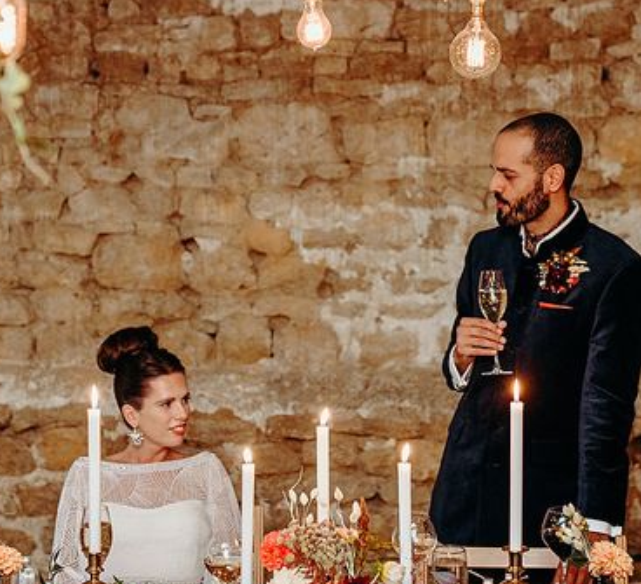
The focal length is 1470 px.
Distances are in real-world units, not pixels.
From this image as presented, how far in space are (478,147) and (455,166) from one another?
0.11 m

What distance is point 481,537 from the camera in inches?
165

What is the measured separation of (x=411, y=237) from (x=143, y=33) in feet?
4.03

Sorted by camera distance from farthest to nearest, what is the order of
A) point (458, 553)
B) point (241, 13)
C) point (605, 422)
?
1. point (241, 13)
2. point (605, 422)
3. point (458, 553)

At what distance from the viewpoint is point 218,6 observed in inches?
209

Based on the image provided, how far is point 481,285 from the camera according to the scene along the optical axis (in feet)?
12.8

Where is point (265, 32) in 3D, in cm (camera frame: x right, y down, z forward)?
(-20, -94, 530)

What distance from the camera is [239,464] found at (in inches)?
212

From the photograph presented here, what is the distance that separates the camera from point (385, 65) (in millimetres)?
5312

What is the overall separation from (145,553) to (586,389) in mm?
1233

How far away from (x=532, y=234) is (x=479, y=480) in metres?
0.70

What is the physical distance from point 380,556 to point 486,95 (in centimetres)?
239

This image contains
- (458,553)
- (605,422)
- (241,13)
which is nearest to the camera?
(458,553)

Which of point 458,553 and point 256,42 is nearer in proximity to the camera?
point 458,553

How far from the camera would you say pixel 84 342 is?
5380 millimetres

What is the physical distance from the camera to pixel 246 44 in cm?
531

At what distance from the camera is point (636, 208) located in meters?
5.33

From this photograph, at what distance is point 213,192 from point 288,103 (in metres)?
0.42

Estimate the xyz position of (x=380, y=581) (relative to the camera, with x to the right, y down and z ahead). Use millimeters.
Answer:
(111, 542, 2790)

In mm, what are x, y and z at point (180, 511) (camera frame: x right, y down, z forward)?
(-355, 555, 3714)

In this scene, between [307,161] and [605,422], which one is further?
[307,161]

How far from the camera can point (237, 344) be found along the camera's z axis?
17.7 ft

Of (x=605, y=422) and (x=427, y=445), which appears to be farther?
(x=427, y=445)
